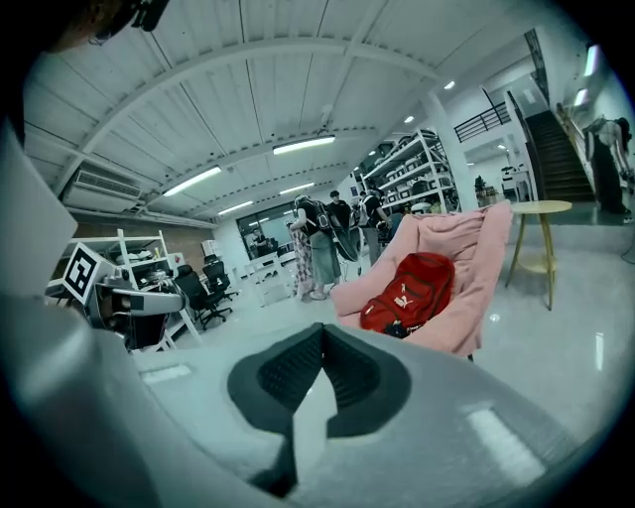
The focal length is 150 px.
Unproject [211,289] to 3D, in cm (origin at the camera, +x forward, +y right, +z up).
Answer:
(277.4, -231.6, -81.9)

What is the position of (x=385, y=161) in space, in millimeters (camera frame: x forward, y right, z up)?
(2643, 1326, 1819)

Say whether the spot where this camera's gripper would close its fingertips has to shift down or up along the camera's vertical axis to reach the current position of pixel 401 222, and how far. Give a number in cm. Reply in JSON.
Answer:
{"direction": "up", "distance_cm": 23.5}

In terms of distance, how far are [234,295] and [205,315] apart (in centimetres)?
124.6

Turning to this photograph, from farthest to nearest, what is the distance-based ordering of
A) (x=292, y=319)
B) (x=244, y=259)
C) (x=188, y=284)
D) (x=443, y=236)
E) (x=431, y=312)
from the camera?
(x=244, y=259)
(x=188, y=284)
(x=292, y=319)
(x=443, y=236)
(x=431, y=312)

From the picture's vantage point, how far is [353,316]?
75.0 cm

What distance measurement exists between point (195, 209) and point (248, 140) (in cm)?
327.3

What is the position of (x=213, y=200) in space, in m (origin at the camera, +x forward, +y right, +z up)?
(4.025, -3.324, 1.574)

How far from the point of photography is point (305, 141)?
2318 millimetres

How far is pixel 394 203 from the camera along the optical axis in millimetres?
2957

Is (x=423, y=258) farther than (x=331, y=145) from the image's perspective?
No

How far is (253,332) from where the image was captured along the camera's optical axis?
173.0cm

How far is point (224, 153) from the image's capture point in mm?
2249

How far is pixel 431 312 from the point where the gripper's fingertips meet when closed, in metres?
0.578

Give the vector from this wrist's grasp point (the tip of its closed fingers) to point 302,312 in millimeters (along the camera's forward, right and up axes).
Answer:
(1873, -238, -788)

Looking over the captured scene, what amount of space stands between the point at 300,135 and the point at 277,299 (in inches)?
128.44

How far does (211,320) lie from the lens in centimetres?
237.4

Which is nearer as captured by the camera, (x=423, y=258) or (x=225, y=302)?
(x=423, y=258)

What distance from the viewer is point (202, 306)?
84.48 inches

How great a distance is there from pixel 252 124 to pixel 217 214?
12.057ft

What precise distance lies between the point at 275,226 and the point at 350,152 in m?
3.326

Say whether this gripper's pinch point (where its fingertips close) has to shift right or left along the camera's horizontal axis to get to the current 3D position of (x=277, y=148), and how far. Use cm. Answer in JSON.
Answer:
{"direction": "left", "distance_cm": 72.5}

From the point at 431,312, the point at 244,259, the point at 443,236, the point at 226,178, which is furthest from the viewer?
the point at 244,259

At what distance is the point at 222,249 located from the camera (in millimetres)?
4762

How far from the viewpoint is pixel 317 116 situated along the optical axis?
214.2 centimetres

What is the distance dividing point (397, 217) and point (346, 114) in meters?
2.170

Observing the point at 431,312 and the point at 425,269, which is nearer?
the point at 431,312
